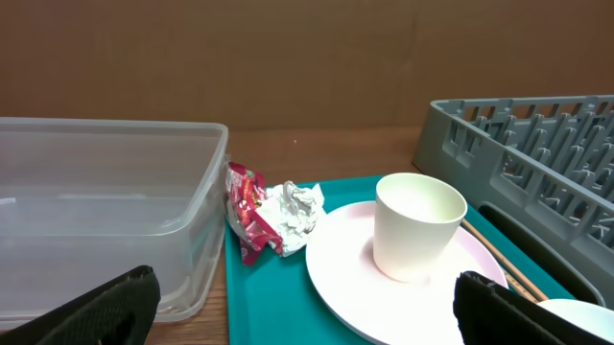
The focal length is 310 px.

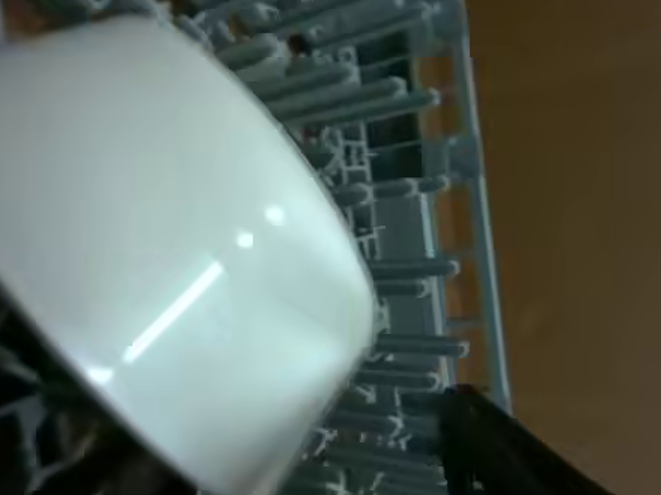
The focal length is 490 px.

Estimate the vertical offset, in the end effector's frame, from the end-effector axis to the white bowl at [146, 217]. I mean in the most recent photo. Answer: 4.2 cm up
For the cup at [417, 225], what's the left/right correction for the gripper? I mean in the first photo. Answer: 8.7 cm to the right
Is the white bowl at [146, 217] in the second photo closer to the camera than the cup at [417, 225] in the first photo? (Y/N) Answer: Y
